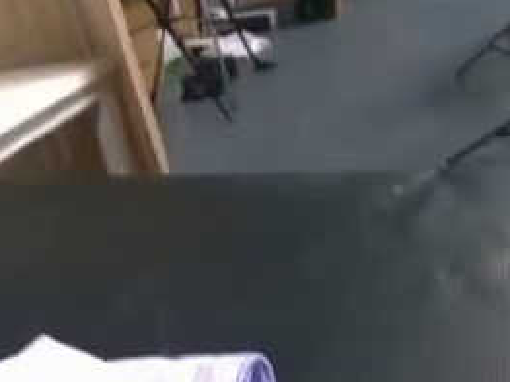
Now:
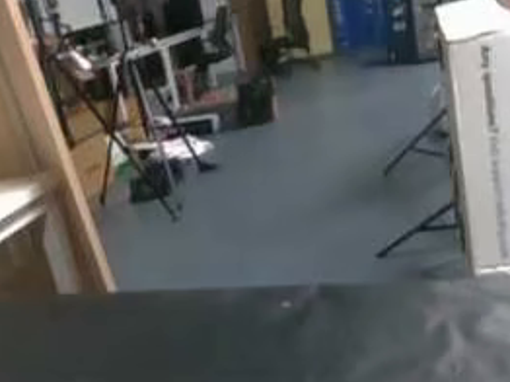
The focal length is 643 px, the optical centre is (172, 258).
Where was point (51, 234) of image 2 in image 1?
[105, 124]
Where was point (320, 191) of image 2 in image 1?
[385, 93]
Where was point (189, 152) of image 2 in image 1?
[245, 50]
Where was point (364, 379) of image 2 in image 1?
[509, 276]
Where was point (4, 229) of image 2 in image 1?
[57, 114]
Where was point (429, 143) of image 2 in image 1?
[509, 42]
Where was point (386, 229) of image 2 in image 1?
[457, 134]
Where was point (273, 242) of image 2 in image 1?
[333, 145]
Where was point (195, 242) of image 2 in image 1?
[250, 144]
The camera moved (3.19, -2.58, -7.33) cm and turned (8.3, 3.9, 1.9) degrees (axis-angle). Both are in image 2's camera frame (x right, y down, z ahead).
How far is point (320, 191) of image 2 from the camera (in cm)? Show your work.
Same point in image 1: (385, 93)
Lens distortion: small
Corrected for the turn = (385, 93) rotated by (-8.3, -3.9, -1.9) degrees = (329, 186)
Parallax in x = 329 - 320 = 9 px, too small to triangulate
Depth by eye ~ 326.8 cm
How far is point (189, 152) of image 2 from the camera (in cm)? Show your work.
Same point in image 1: (245, 50)
Lens distortion: small
Corrected for the turn = (245, 50) rotated by (-8.3, -3.9, -1.9) degrees = (194, 148)
Parallax in x = 194 - 189 = 5 px, too small to triangulate
Depth by eye ~ 433.2 cm
